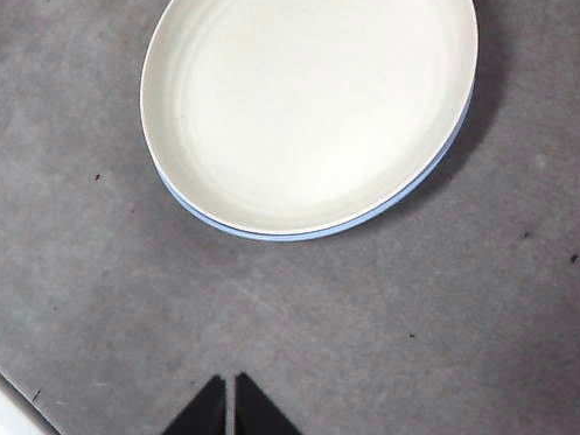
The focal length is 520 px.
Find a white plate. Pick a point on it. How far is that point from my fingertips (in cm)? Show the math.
Where the fingertips would meet: at (231, 391), depth ≈ 12.3 cm
White plate: at (300, 106), depth ≈ 33.7 cm
Ahead = object depth - fingertip depth = 33.7 - 12.3 = 21.4 cm
Right of the fingertips ≈ 4.6 cm
Down from the fingertips ≈ -13.1 cm
Distance = √(ahead² + right² + down²) = √(21.4² + 4.6² + (-13.1)²) = 25.5 cm
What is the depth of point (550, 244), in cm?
27.2
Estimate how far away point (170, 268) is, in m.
0.35
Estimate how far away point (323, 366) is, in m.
0.30
